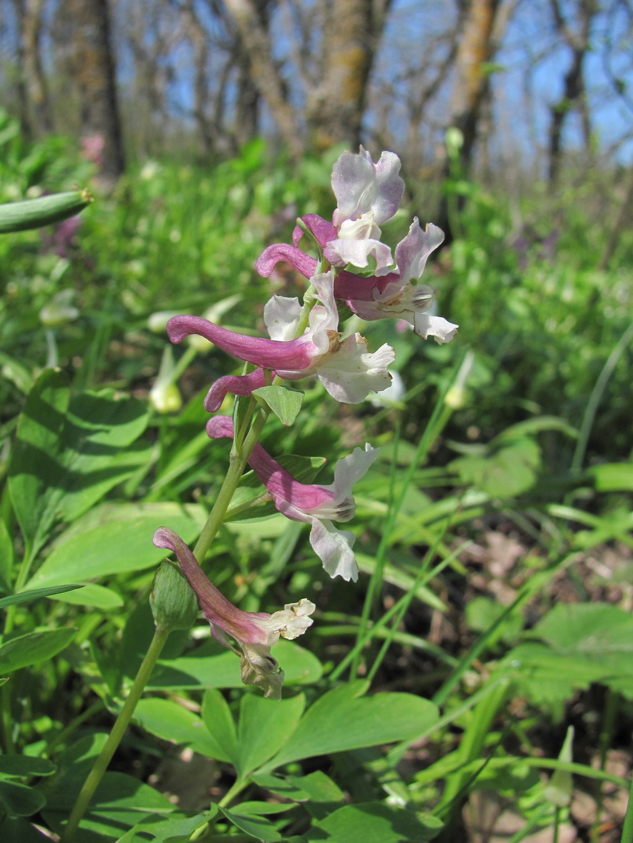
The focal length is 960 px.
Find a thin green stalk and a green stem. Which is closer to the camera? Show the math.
Thin green stalk: at (395, 509), depth ≈ 15.5 cm
Green stem: at (229, 487), depth ≈ 10.2 cm
Comparison: 10.2 < 15.5
Closer to the camera: green stem
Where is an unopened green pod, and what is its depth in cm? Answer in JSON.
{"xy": [173, 599], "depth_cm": 9.9}
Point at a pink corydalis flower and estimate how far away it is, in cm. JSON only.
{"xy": [296, 352], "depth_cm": 9.9}
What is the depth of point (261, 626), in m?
0.10
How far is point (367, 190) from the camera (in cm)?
10.0
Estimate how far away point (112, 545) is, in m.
0.13
